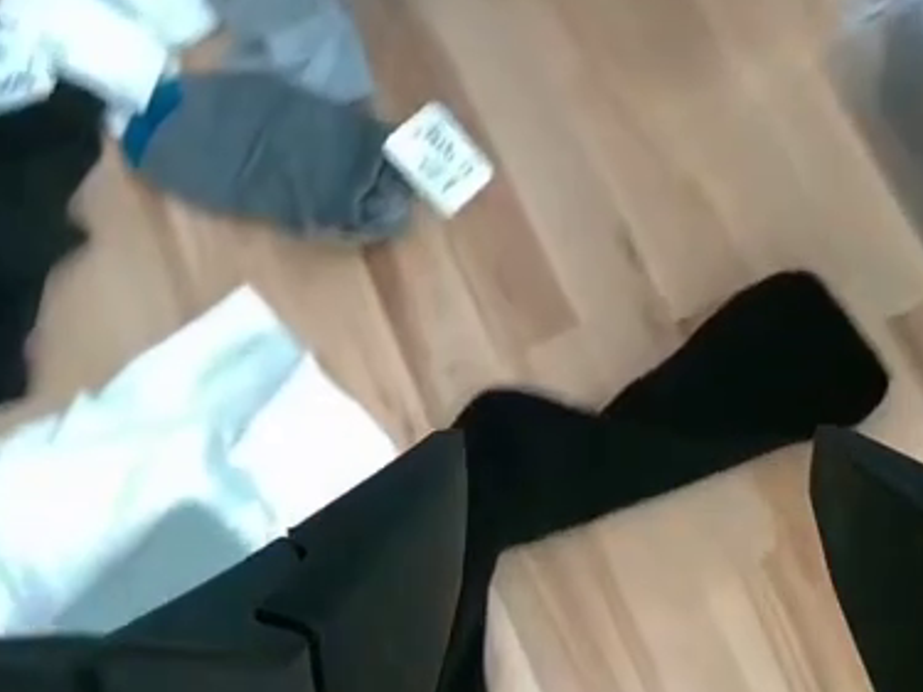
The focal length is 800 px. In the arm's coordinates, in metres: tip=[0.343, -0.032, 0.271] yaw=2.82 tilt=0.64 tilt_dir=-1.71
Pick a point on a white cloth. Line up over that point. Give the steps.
White cloth: pixel (153, 481)
Where the gripper would land: (677, 515)
Error right in the picture ≈ -0.240 m
Error up in the picture ≈ 0.013 m
Picture right, in the arm's axes = (cos(yaw), sin(yaw)) = (cos(2.82), sin(2.82)) = (-0.949, 0.316)
Picture up, in the arm's axes = (-sin(yaw), cos(yaw)) = (-0.316, -0.949)
Move = error right × picture right + error up × picture up = -0.240 × (-0.949, 0.316) + 0.013 × (-0.316, -0.949) = (0.224, -0.088) m
Target = tip + move = (0.343, -0.032) + (0.224, -0.088) = (0.567, -0.120) m
Distance to move = √(0.224² + (-0.088)²) = 0.241 m
Lined up already (within 0.02 m)? 0.241 ≥ 0.02, so no
